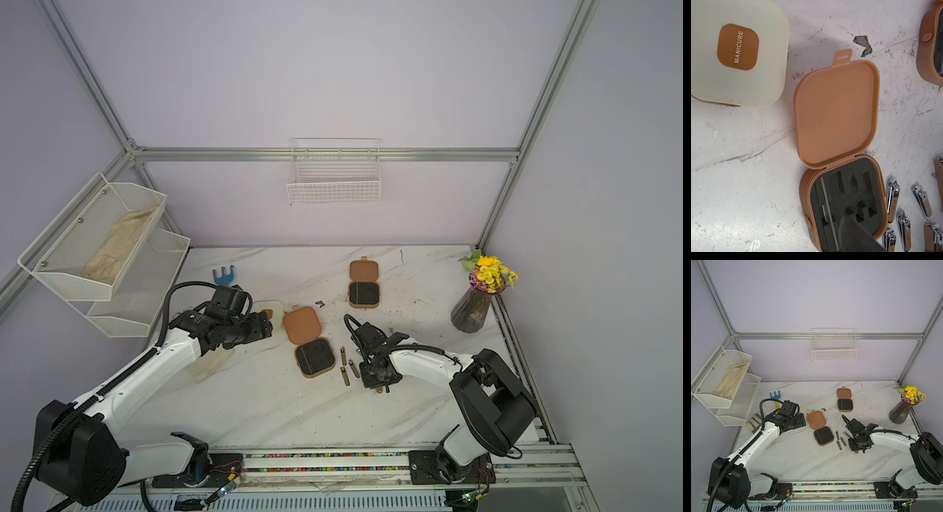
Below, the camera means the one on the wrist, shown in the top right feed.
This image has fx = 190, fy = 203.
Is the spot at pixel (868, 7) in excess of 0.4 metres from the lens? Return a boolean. False
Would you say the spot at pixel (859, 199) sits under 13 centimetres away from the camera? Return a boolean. False
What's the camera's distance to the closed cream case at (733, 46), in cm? The depth is 17.1 centimetres.
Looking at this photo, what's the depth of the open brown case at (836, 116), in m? Depth: 0.237 metres.
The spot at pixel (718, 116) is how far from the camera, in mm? It's about 189 millimetres away.
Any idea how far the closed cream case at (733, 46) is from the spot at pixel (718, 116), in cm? It's about 7.2 centimetres.
